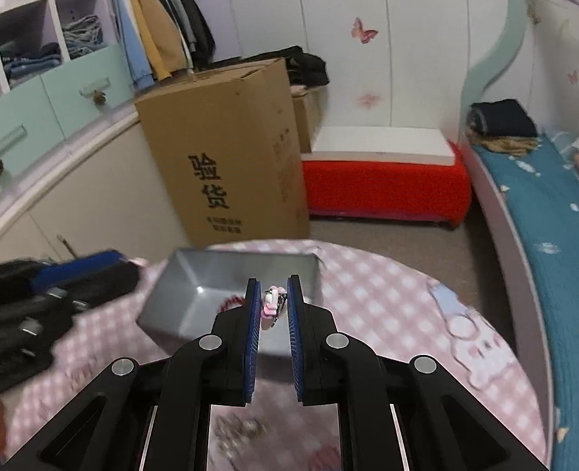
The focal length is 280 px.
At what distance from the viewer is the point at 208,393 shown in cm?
6.6

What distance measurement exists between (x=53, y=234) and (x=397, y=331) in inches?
32.21

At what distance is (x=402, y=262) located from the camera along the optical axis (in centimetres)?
117.2

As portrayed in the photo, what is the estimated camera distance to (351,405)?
5.7 centimetres

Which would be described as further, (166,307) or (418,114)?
(418,114)

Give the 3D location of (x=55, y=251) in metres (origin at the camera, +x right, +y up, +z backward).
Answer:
(-0.643, -0.053, -0.580)

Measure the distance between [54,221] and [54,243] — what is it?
0.061 meters

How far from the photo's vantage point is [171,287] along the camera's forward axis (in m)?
0.259

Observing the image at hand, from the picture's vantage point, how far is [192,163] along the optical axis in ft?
2.908

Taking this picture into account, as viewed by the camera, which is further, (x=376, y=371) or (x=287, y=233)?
(x=287, y=233)

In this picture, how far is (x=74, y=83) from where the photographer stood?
0.613 m

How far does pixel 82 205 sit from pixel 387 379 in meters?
0.880

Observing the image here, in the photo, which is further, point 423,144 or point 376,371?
point 423,144

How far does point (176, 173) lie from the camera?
36.95 inches

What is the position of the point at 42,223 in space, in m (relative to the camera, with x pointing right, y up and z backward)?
(-0.652, 0.023, -0.535)

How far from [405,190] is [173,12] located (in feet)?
4.198

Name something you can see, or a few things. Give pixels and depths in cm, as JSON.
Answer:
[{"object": "grey tin box", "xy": [203, 278], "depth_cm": 29.6}, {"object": "small pink charm", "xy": [272, 305], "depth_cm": 12.4}]

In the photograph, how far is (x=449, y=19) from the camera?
848 millimetres
